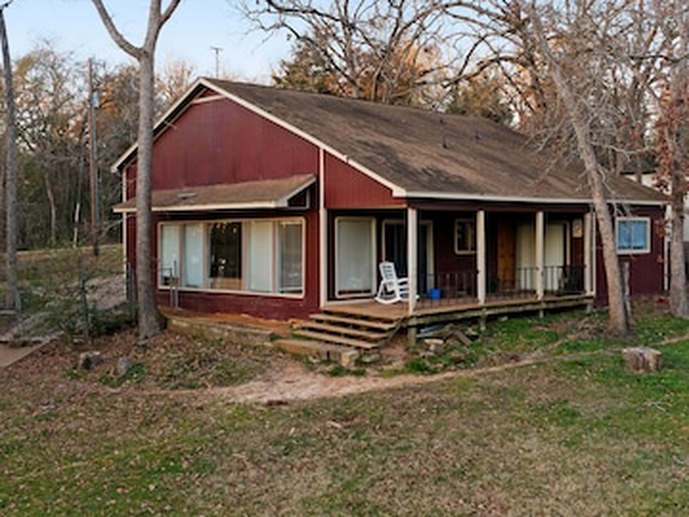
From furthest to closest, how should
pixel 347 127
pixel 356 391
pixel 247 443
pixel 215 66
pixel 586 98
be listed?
pixel 215 66 → pixel 347 127 → pixel 586 98 → pixel 356 391 → pixel 247 443

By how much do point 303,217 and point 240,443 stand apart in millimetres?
7130

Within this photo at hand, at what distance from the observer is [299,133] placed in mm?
15627

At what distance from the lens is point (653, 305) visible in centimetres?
1842

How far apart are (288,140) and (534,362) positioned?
280 inches

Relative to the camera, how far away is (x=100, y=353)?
49.9 feet

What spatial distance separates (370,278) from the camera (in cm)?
1645

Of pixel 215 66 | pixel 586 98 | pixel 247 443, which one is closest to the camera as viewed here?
pixel 247 443

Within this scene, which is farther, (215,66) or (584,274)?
(215,66)

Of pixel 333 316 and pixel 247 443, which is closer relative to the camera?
pixel 247 443

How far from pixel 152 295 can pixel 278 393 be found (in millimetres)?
5697

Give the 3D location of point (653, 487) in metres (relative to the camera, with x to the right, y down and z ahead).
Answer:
(2.96, 2.18, 7.23)

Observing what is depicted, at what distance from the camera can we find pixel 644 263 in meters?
19.7

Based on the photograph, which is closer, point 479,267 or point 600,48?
point 600,48

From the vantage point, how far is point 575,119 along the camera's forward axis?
14293mm

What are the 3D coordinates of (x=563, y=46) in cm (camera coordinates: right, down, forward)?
(522, -504, 1792)

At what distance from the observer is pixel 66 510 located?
25.9ft

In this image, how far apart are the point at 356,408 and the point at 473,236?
28.7ft

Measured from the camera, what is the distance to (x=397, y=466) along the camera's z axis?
826cm

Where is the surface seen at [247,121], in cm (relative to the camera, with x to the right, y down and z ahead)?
(-213, -305, 1722)

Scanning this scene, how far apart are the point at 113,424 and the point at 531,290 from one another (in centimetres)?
1099

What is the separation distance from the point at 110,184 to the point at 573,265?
102 ft

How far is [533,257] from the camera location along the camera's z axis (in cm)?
1903
